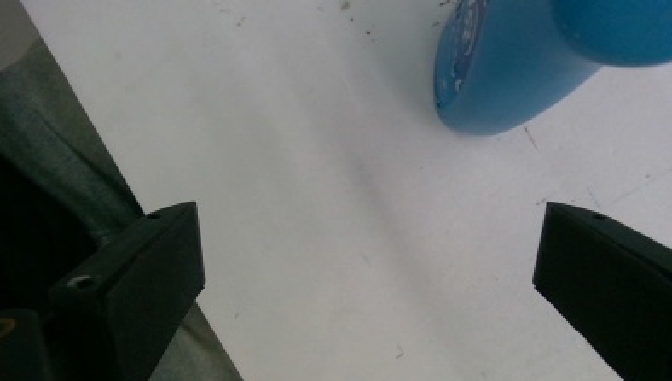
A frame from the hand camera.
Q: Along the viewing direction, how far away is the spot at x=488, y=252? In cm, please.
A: 22.7 cm
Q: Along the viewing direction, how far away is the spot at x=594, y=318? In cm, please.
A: 7.8 cm
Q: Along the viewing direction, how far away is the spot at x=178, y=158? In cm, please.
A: 24.4 cm
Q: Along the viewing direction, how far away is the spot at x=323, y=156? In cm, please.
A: 23.5 cm
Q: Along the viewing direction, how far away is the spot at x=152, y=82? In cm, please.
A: 24.5 cm
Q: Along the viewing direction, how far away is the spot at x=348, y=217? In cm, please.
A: 23.4 cm
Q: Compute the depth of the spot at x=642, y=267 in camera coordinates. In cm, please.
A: 6.6 cm
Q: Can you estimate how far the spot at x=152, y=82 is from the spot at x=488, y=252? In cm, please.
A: 24.2 cm
